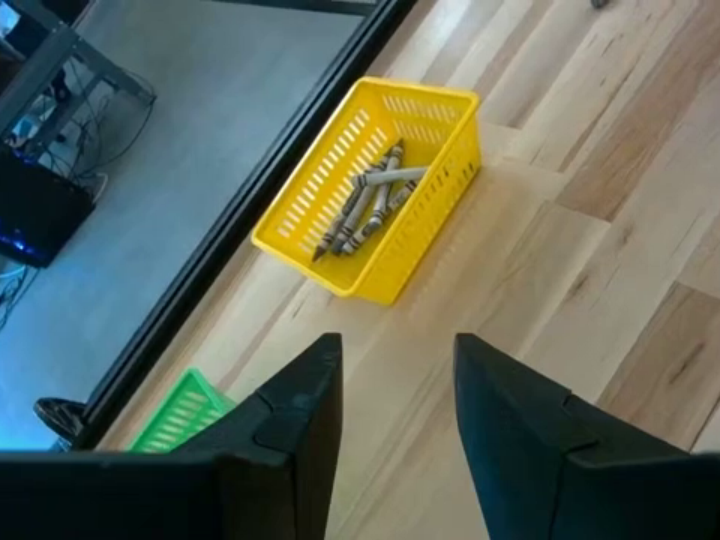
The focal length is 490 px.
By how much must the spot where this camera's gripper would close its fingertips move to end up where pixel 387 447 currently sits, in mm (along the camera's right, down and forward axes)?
(7, 89, 187)

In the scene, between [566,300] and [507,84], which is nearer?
[566,300]

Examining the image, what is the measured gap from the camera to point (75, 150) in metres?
3.13

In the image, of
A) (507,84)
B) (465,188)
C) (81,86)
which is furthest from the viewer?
(81,86)

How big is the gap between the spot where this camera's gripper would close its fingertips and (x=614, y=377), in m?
0.19

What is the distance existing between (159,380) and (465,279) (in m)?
0.29

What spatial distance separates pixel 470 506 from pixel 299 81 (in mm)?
2150

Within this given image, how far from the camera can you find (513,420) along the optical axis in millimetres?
72

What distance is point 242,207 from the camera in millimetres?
445

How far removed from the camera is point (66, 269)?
8.325 ft

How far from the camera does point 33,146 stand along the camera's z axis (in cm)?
283.3

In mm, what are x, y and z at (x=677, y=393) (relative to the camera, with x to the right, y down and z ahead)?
(153, 60, 233)

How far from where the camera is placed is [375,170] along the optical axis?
388 millimetres

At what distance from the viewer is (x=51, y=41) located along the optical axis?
2.49 m

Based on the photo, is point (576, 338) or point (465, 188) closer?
point (576, 338)

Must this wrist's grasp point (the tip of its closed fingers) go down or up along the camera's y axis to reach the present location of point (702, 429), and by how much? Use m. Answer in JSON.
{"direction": "down", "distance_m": 0.054}

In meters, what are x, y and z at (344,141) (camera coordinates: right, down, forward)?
(-0.012, -0.099, 0.378)

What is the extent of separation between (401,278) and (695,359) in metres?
0.17

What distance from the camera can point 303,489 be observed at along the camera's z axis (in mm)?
63

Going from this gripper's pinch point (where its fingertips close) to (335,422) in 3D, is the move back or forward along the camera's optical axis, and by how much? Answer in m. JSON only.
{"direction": "back", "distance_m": 0.022}

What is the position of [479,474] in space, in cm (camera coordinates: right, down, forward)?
(2.2, 3.7, 8.7)

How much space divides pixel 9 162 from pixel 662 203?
287.1 cm

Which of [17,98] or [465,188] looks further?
[17,98]

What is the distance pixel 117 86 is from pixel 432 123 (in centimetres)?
307.3

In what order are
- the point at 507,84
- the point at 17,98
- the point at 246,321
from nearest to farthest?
the point at 507,84 → the point at 246,321 → the point at 17,98

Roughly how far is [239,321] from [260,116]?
6.450ft

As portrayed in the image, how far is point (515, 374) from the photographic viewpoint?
82 mm
